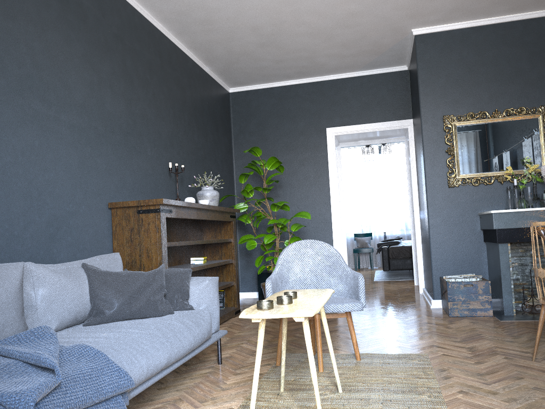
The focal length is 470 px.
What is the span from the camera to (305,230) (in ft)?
21.3

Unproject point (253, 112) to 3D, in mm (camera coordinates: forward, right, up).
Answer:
(6724, -277, 1423)

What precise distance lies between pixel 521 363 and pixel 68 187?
3.08 m

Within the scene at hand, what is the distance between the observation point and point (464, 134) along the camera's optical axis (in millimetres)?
4977

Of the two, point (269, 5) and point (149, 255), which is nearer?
point (149, 255)

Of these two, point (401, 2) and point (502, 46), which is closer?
point (401, 2)

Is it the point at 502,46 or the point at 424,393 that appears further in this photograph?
the point at 502,46

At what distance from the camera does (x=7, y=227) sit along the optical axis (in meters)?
2.62

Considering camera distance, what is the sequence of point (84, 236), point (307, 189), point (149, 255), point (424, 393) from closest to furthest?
point (424, 393), point (84, 236), point (149, 255), point (307, 189)

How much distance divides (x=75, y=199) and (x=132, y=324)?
115 cm

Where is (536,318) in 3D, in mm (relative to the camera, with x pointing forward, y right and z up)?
(4110, 2301, -929)

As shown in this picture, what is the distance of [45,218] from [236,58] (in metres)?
3.48

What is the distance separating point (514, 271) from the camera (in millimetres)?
4798

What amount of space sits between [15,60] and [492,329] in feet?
12.7

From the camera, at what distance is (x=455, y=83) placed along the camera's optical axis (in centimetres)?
503

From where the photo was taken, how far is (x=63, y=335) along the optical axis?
7.59 feet

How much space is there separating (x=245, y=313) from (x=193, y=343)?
819 millimetres

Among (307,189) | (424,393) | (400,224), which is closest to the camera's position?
(424,393)

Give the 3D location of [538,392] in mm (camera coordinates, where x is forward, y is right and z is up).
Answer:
(2348, 1325, -899)

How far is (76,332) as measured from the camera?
2.41 m

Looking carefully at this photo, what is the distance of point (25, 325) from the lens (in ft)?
7.26

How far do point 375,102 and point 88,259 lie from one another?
180 inches

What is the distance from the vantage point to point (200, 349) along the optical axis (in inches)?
109
